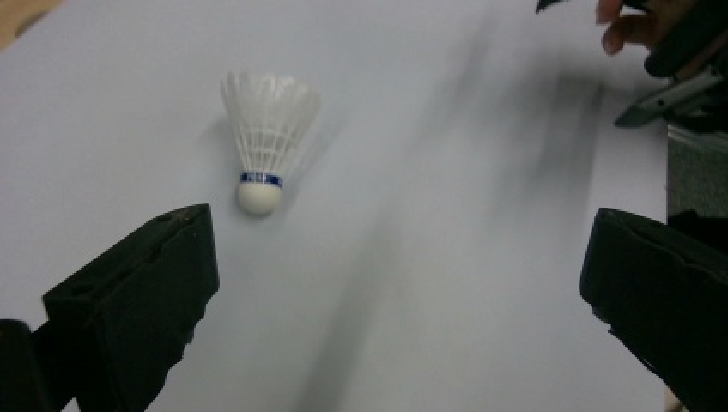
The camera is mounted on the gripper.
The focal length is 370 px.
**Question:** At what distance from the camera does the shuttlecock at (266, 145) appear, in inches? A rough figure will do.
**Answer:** Approximately 9 in.

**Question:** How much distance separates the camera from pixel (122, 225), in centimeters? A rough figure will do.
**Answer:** Approximately 23 cm.

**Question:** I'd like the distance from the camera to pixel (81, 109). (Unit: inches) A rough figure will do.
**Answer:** Approximately 10 in.

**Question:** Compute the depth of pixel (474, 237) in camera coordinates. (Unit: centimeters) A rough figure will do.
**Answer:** Approximately 25 cm.

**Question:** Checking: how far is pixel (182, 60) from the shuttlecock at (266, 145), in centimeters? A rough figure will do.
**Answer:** Approximately 13 cm.

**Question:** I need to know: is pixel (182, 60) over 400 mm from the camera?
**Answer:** No.

